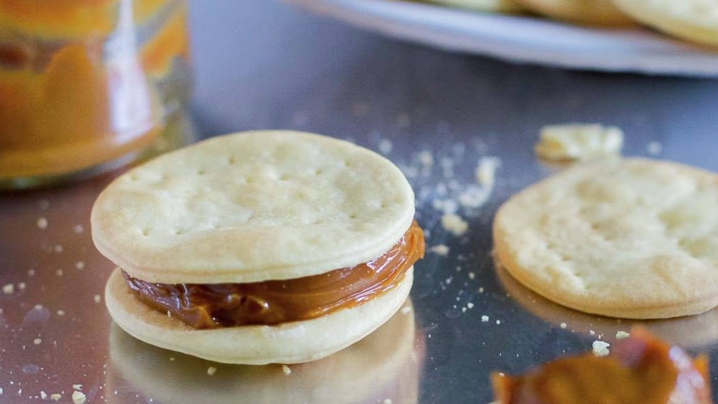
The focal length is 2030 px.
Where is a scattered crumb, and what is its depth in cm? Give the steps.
Pixel: (578, 142)
Endpoints: (535, 144), (622, 139)
Apparent span = sqrt((622 - 535)^2 + (144 - 139)^2) = 87 px
Physical span ≈ 2.0 cm
Depth = focal length * physical span / apparent span = 2030 * 2.0 / 87 = 46.7 cm
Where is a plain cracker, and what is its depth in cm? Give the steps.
Pixel: (252, 210)
Endpoints: (92, 223), (413, 196)
Apparent span = sqrt((413 - 92)^2 + (223 - 196)^2) = 322 px
Physical span ≈ 6.2 cm
Depth = focal length * physical span / apparent span = 2030 * 6.2 / 322 = 39.1 cm
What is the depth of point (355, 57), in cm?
50.7
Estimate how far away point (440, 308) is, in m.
0.408
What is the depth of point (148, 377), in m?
0.388
